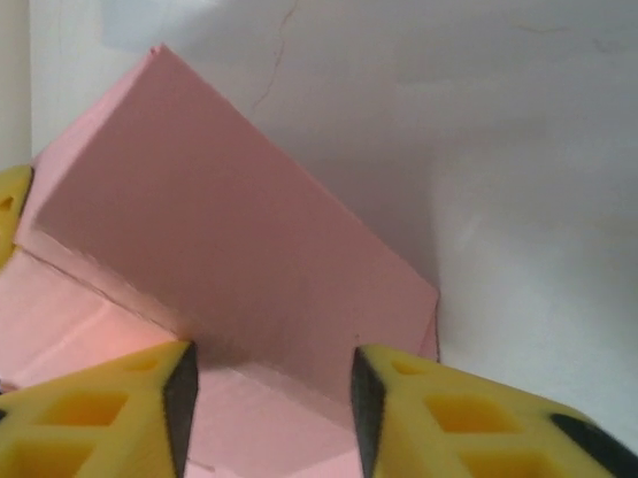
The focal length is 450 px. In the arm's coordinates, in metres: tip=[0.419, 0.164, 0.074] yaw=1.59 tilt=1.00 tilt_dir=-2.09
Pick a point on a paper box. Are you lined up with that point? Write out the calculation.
Paper box: pixel (224, 225)
Where the gripper would land, going straight down: (274, 363)
Gap right in the picture ≈ -0.003 m
Gap up in the picture ≈ 0.029 m
Picture right, in the arm's axes = (cos(yaw), sin(yaw)) = (cos(1.59), sin(1.59)) = (-0.019, 1.000)
Picture up, in the arm's axes = (-sin(yaw), cos(yaw)) = (-1.000, -0.019)
Move = gap right * picture right + gap up * picture up = -0.003 * (-0.019, 1.000) + 0.029 * (-1.000, -0.019) = (-0.029, -0.004) m
Goal = tip + move = (0.419, 0.164) + (-0.029, -0.004) = (0.390, 0.160) m
Length of the move = sqrt((-0.029)^2 + (-0.004)^2) = 0.029 m
Lined up (within 0.02 m)? 0.029 >= 0.02, so no
